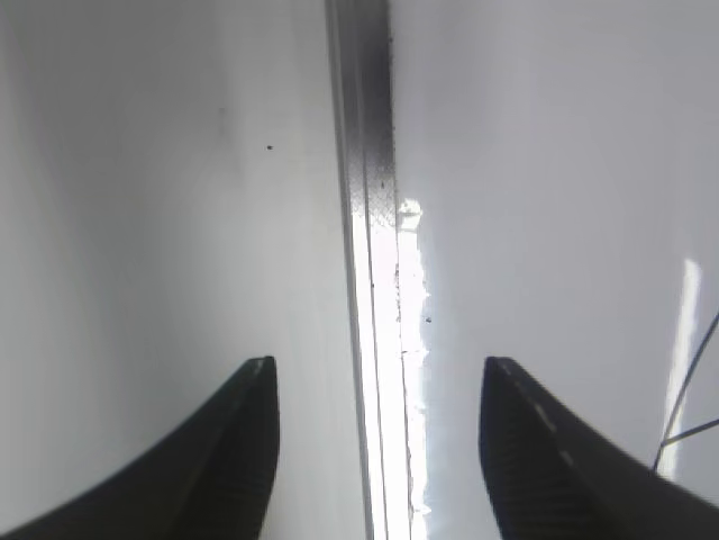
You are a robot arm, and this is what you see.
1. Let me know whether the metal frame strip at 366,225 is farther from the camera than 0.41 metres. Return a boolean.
False
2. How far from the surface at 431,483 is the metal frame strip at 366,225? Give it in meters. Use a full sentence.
Measured in 3D, the distance from the metal frame strip at 366,225 to the surface at 431,483 is 0.120 metres.
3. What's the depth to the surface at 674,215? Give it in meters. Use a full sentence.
The depth of the surface at 674,215 is 0.206 metres.
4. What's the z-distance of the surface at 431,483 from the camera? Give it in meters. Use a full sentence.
Measured from the camera, the surface at 431,483 is 0.238 metres away.
